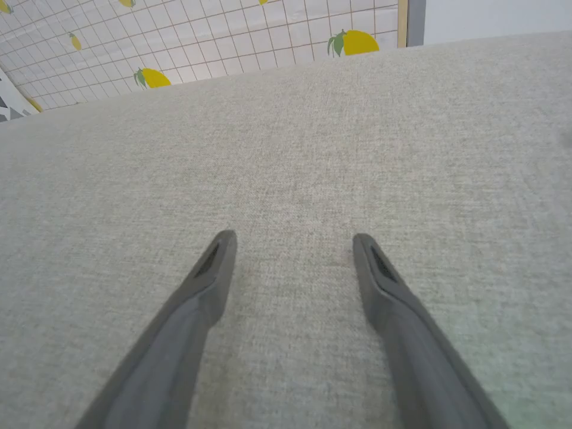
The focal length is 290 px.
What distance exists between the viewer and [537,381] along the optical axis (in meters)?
0.069

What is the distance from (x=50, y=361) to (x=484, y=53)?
28.8 centimetres

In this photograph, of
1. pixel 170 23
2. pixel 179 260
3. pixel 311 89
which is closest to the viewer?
pixel 179 260

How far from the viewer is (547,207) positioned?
0.100m

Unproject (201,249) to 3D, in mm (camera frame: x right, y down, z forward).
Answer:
(-34, 14, 118)

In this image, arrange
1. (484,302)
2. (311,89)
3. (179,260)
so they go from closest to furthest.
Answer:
(484,302) → (179,260) → (311,89)

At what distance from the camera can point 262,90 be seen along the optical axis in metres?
0.219

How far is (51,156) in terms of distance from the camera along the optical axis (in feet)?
0.708

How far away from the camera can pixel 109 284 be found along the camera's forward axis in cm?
11.6

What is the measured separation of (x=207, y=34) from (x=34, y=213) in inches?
24.65

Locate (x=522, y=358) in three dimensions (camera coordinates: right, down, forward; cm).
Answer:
(6.0, 3.6, 7.3)

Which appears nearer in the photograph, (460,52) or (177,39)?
(460,52)

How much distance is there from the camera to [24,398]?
0.301 ft

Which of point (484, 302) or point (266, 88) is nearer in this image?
point (484, 302)

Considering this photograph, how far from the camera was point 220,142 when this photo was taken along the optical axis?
0.572 ft

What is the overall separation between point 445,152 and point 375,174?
0.107 feet

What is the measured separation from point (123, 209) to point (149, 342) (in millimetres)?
105

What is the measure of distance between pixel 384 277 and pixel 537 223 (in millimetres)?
59

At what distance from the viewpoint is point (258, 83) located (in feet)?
0.762

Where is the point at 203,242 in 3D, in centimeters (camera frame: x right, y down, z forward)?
(-3.4, 1.2, 12.1)

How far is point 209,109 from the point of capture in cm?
21.4

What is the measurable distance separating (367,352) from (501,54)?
0.713 ft

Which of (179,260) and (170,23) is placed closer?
(179,260)
